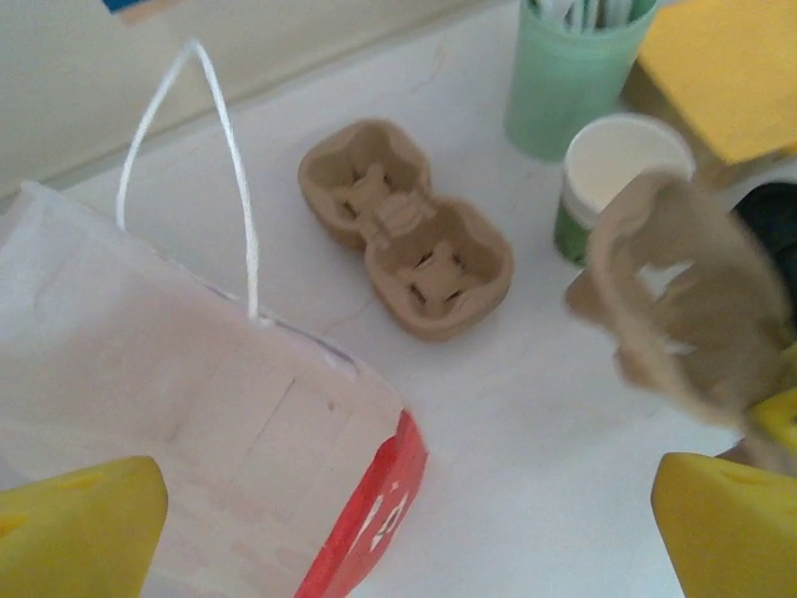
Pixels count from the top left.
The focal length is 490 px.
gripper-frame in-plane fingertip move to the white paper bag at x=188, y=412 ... Left by 198 millimeters; down by 217 millimeters
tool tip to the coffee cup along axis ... 294 millimeters
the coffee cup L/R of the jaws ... Right
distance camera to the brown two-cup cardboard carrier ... 408 millimeters
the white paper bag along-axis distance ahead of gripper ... 288 millimeters
